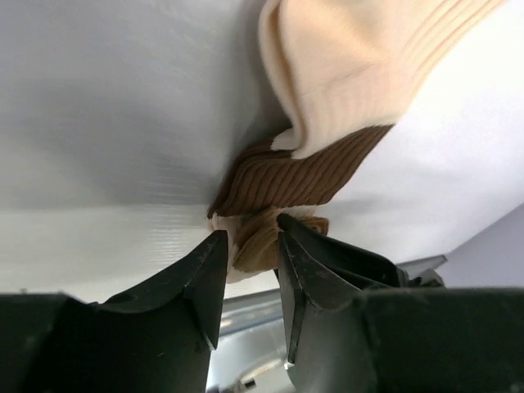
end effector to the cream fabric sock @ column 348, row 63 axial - 0.027 metres
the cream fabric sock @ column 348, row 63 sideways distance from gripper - Right 0.036 metres
